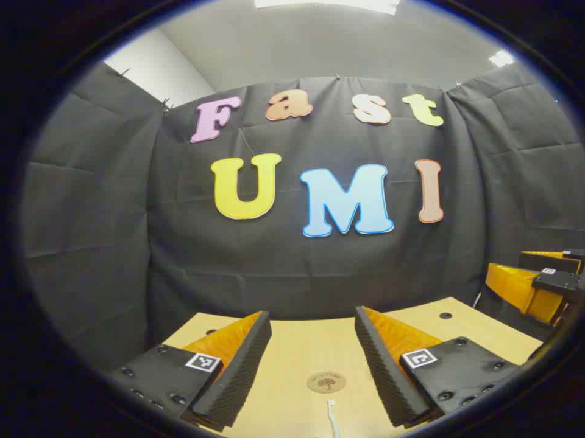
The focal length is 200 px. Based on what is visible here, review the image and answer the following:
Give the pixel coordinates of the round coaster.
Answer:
(326,382)

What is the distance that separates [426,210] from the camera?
2.019 feet

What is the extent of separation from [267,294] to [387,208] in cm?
58.0

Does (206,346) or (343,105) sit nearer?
(206,346)

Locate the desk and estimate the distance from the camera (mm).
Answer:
(297, 347), 441 mm

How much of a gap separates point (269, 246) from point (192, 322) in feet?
1.524

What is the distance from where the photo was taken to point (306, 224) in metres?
0.686

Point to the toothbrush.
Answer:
(331, 417)

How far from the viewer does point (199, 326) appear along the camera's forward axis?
54.7cm

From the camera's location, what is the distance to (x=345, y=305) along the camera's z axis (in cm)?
65.5

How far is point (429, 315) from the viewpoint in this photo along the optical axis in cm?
50.7

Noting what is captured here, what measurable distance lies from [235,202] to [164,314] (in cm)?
76.2

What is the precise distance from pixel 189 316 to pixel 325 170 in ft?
3.060

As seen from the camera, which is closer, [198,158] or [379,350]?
[379,350]

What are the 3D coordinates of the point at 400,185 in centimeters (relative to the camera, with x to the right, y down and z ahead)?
(40.6, -14.7, 64.7)

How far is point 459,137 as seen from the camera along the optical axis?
571mm

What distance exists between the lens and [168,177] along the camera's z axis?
29.61 inches

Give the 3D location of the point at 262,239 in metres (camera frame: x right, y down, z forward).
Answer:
(-0.108, 0.086, 0.696)

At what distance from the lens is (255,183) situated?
70.8cm
